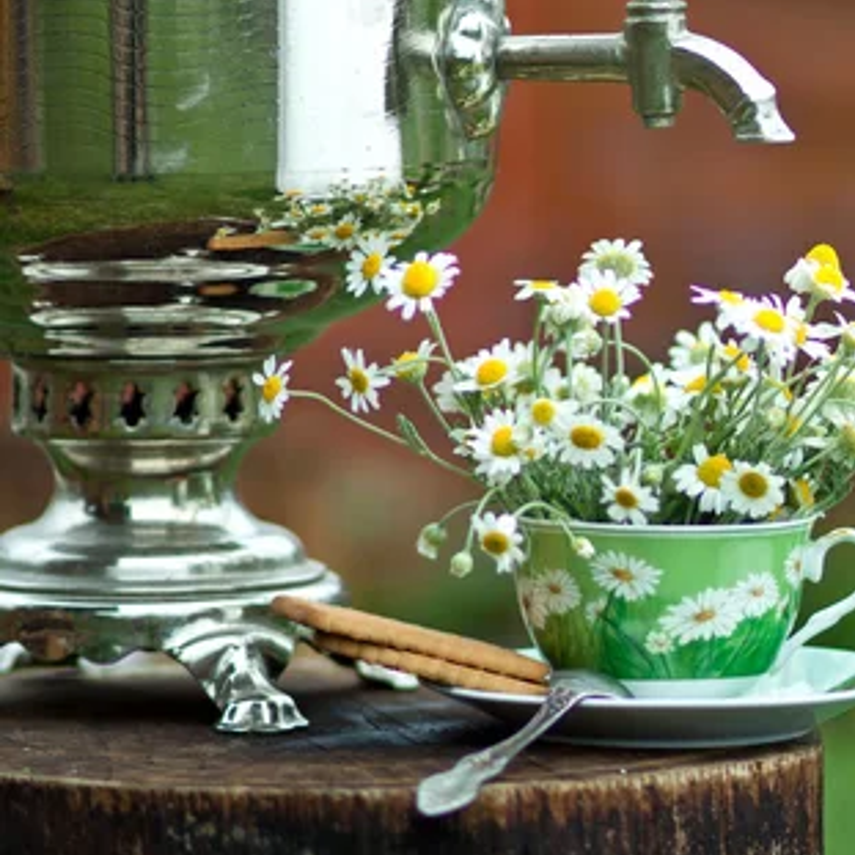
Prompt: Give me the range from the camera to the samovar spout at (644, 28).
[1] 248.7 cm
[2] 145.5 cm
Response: 2

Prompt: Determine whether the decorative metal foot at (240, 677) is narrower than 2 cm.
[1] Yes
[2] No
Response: 2

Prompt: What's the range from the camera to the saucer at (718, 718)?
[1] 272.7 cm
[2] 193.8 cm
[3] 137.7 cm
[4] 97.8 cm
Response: 3

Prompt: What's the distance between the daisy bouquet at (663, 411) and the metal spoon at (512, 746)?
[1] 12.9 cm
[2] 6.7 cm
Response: 1

